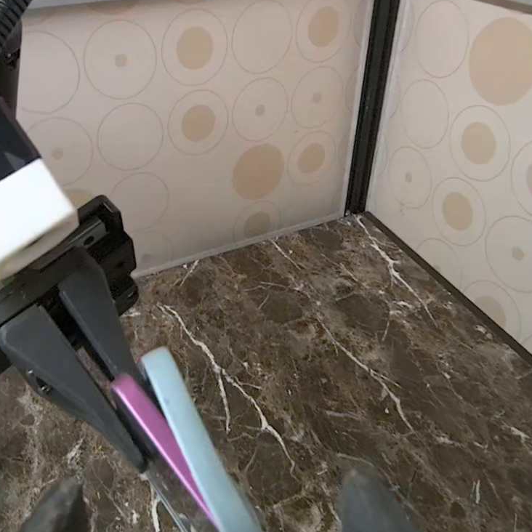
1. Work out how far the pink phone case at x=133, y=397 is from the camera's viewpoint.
6.8 inches
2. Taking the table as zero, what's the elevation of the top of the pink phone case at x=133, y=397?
15.2 inches
